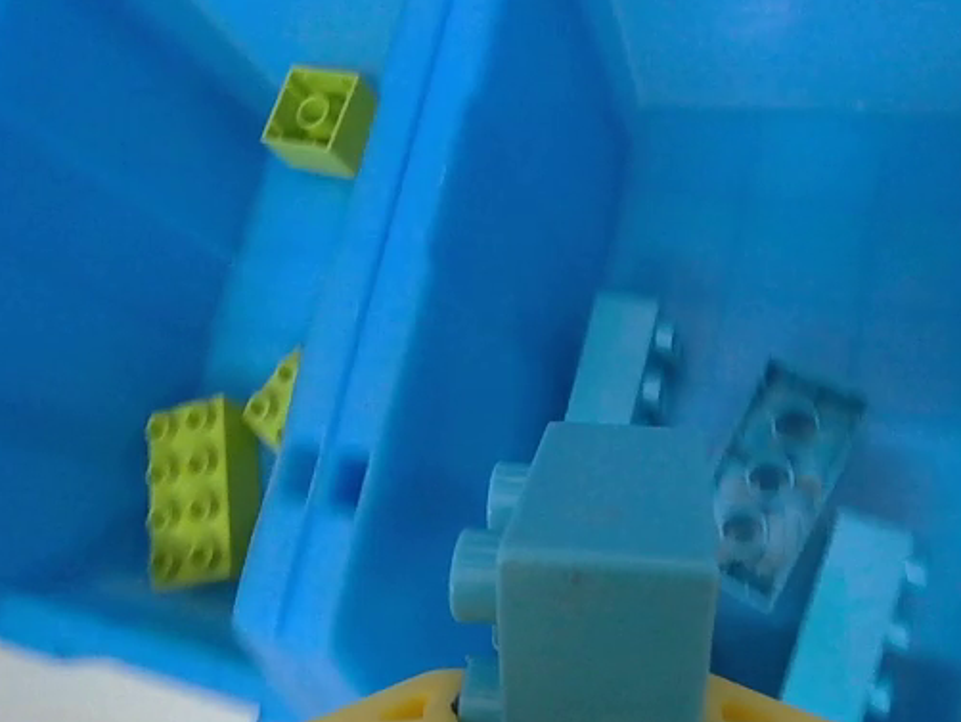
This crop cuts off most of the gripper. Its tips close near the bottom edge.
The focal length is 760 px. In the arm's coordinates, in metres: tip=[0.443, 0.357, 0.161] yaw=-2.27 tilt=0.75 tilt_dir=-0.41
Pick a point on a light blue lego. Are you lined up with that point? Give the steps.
Light blue lego: pixel (596, 583)
Where the gripper would land, going straight down: (575, 713)
Error right in the picture ~ 0.010 m
Error up in the picture ~ 0.014 m
Picture right, in the arm's axes = (cos(yaw), sin(yaw)) = (cos(-2.27), sin(-2.27)) = (-0.644, -0.765)
Picture up, in the arm's axes = (-sin(yaw), cos(yaw)) = (0.765, -0.644)
Move = error right * picture right + error up * picture up = 0.010 * (-0.644, -0.765) + 0.014 * (0.765, -0.644) = (0.004, -0.017) m
Goal = tip + move = (0.443, 0.357) + (0.004, -0.017) = (0.447, 0.340) m
Distance to move = sqrt(0.004**2 + (-0.017)**2) = 0.017 m
Lined up (within 0.02 m)? 0.017 < 0.02, so yes
